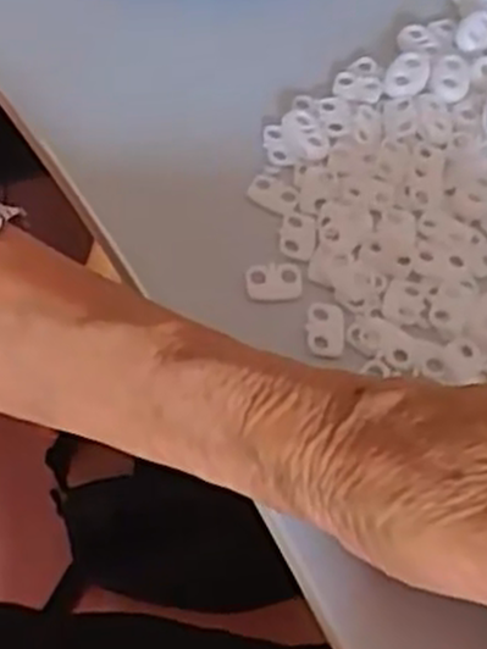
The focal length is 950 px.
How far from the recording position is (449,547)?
8.43 inches

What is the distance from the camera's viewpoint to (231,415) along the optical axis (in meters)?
0.25

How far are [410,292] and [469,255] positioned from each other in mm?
26

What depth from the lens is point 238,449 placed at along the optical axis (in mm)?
253

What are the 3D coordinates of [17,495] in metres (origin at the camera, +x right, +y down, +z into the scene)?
(-0.242, 0.181, 1.037)

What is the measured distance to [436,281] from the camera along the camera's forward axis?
1.048 ft

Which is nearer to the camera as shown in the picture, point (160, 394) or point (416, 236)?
point (160, 394)

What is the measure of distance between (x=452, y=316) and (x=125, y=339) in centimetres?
11.2

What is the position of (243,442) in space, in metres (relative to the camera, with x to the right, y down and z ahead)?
(0.000, 0.029, 0.250)

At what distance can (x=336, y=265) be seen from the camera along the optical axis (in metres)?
0.32

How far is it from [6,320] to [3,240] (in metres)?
0.03

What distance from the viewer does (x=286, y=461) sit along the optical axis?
0.24 m

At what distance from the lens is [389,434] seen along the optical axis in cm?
23.0

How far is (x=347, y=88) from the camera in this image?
35.8 cm

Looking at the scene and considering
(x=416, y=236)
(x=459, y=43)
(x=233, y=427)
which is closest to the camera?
(x=233, y=427)

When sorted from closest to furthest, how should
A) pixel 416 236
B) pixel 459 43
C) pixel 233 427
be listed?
pixel 233 427
pixel 416 236
pixel 459 43

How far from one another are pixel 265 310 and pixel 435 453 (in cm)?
10.6

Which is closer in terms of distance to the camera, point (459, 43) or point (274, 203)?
point (274, 203)

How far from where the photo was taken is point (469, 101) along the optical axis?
35.4 cm

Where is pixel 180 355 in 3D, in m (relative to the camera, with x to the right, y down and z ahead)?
(-0.017, 0.008, 0.255)

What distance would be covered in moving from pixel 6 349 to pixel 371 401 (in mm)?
103

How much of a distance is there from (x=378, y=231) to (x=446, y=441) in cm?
11.9

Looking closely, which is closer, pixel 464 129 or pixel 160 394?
pixel 160 394
